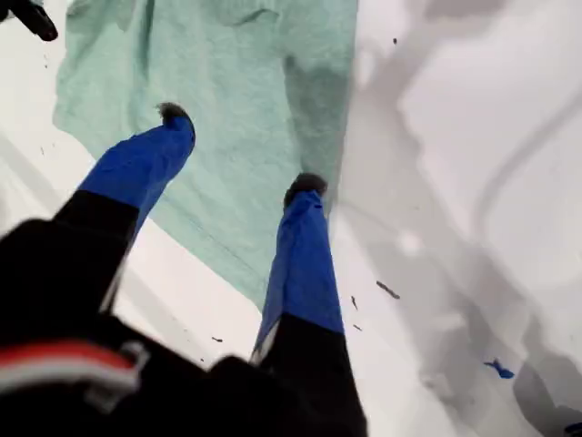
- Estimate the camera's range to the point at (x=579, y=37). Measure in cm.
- Roughly 16.0 centimetres.
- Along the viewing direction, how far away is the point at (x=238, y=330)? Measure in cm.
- Roughly 34.3 centimetres.
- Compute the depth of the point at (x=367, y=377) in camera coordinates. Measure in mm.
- Roughly 282 millimetres.
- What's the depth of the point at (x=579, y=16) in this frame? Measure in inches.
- Roughly 6.2 inches.
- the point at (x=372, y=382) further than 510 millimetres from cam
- No.
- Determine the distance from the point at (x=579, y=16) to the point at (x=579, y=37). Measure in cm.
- Roughly 0.7 centimetres.
